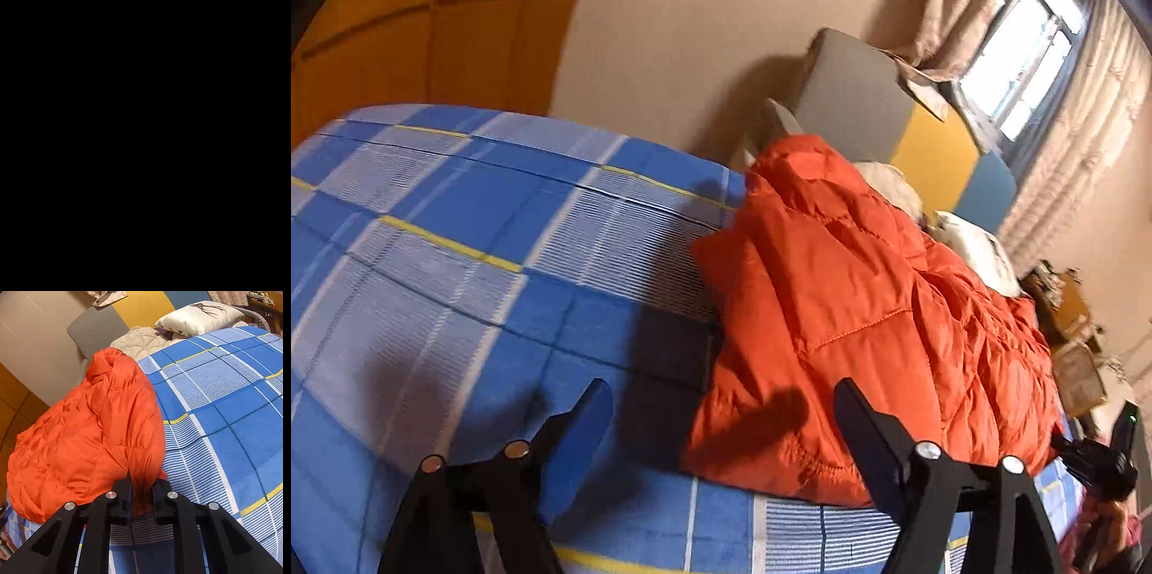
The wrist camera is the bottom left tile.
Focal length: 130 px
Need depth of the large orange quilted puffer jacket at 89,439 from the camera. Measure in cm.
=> 13.2 cm
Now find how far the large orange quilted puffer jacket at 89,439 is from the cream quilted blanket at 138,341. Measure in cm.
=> 75.6 cm
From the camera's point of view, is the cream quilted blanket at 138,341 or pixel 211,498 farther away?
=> the cream quilted blanket at 138,341
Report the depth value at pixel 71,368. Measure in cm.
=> 116.7 cm
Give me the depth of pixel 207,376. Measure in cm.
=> 21.9 cm
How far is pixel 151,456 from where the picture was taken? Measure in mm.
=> 105 mm
